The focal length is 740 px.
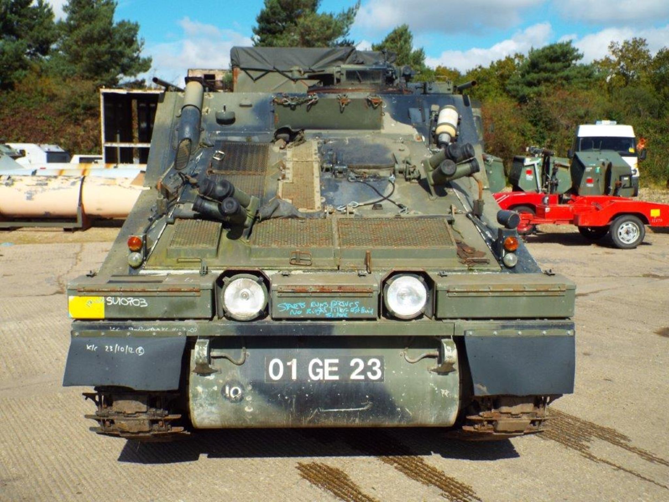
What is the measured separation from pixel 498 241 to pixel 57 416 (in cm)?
358

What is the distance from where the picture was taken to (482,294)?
419 cm

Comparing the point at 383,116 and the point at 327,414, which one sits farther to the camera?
the point at 383,116

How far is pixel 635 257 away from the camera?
47.5 feet

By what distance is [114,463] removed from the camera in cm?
487

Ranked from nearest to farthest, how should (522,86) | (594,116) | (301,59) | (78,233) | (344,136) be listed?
1. (344,136)
2. (301,59)
3. (78,233)
4. (594,116)
5. (522,86)

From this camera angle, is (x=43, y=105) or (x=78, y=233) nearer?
(x=78, y=233)

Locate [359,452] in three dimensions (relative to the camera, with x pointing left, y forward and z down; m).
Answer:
(-0.17, 5.09, 1.38)

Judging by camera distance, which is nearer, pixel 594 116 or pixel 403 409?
pixel 403 409

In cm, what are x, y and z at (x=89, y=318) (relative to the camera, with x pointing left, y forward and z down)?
(137, 415, 37)

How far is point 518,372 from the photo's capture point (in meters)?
4.21

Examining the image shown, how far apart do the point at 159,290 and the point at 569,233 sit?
50.0 ft

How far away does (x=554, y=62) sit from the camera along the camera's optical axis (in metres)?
40.0

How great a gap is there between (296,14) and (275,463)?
32.3m

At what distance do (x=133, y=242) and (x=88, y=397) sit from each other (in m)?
0.97

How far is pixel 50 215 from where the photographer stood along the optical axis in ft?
54.1

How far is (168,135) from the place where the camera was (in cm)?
635

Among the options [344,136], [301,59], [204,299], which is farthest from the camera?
[301,59]

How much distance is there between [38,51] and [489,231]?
42.2 meters

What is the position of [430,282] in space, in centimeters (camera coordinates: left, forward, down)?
(-56, 433, 18)

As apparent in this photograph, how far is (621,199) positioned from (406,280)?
41.9 feet

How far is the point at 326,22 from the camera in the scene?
3212 cm

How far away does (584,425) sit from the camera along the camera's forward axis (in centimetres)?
563
